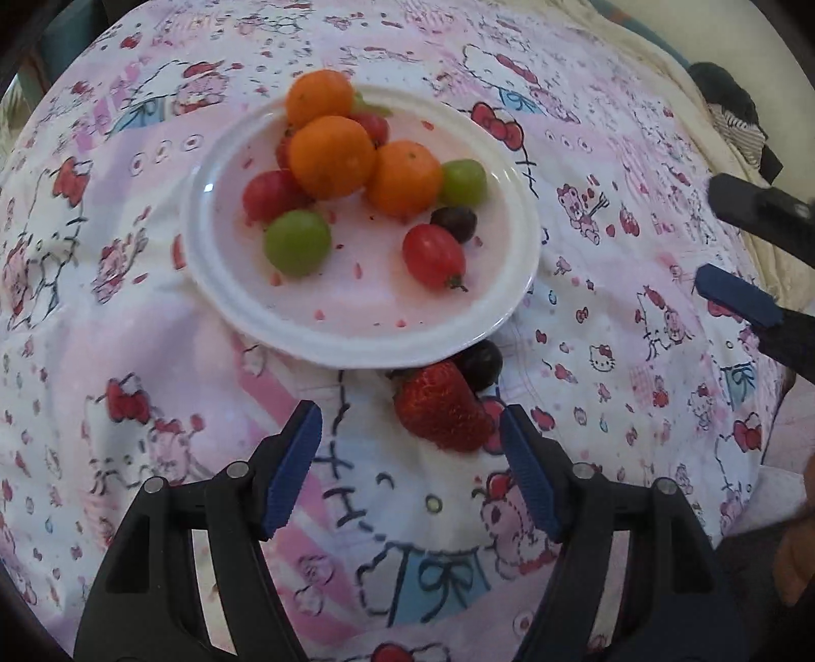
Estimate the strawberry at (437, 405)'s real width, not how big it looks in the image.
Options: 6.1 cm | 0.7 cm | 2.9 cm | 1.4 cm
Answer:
2.9 cm
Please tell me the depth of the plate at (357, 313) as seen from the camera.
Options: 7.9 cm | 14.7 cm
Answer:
14.7 cm
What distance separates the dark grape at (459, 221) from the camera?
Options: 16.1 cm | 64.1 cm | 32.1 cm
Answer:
16.1 cm
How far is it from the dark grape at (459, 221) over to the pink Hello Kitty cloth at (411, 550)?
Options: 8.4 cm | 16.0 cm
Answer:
16.0 cm
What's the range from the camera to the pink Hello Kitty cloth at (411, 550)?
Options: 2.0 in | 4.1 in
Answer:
4.1 in
